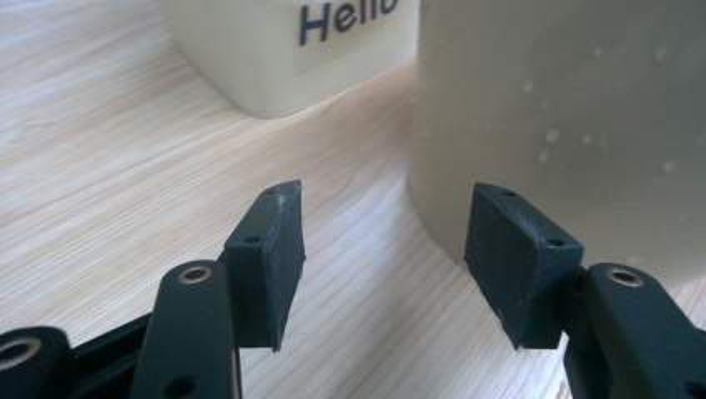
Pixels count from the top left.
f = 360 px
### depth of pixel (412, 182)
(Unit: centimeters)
About 17.7cm

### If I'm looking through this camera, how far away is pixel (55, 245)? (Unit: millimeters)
About 163mm

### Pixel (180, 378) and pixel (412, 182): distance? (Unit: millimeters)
About 142mm

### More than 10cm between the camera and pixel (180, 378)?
No

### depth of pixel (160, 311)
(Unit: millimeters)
About 60mm

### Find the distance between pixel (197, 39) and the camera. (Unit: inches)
About 8.5in

